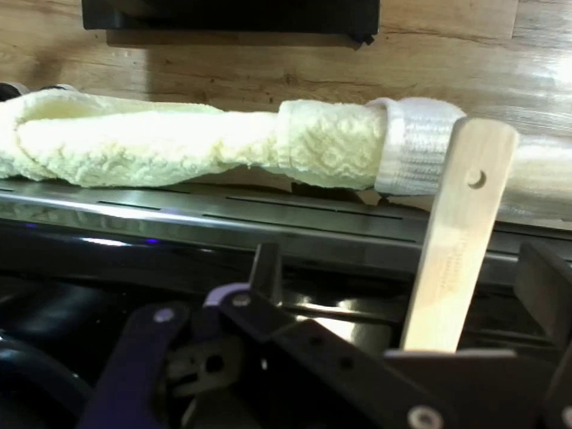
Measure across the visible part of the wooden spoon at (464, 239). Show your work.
Real size ~ 2.5 cm
Opposite edges: (427, 229), (487, 245)
Size in pixels = sqrt((487 - 427)**2 + (245 - 229)**2) = 62 px
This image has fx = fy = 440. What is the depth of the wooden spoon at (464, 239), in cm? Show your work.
Distance = focal length * real size / size in pixels = 440 * 2.5 / 62 = 17.7 cm
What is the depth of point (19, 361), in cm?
21.2
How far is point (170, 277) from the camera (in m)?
0.212
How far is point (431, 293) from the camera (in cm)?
19.0
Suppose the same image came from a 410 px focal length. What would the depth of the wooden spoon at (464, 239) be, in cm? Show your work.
Distance = focal length * real size / size in pixels = 410 * 2.5 / 62 = 16.5 cm
